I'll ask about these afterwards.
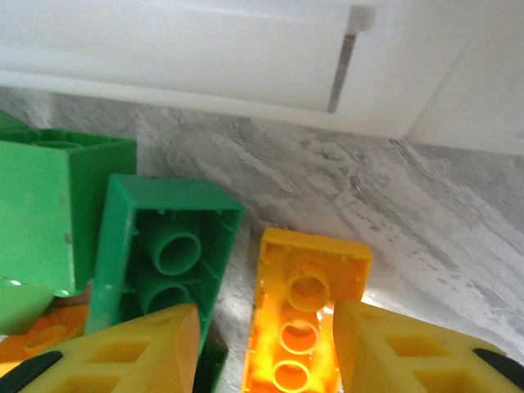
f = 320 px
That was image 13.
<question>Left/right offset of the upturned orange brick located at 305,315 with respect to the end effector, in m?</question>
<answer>right by 0.012</answer>
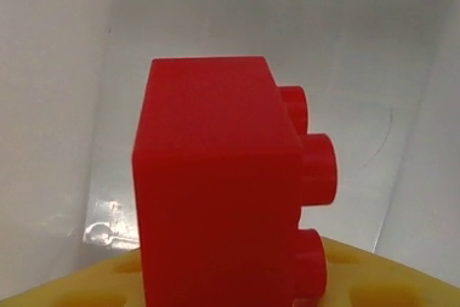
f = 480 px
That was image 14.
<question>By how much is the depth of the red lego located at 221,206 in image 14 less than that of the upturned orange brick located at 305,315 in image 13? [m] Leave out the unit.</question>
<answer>0.041</answer>
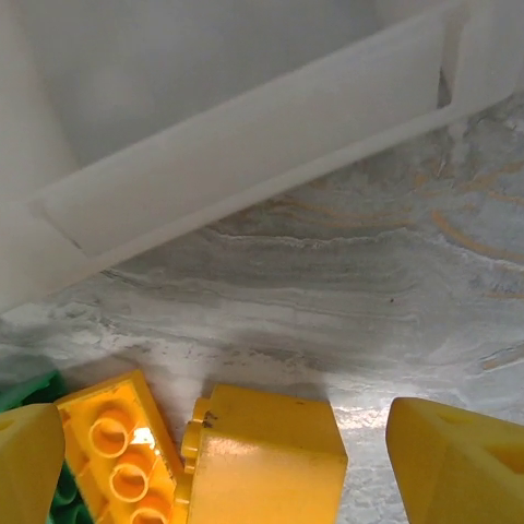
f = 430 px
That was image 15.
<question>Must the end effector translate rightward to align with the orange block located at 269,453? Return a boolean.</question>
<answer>True</answer>
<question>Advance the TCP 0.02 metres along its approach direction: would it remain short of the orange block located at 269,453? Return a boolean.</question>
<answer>False</answer>
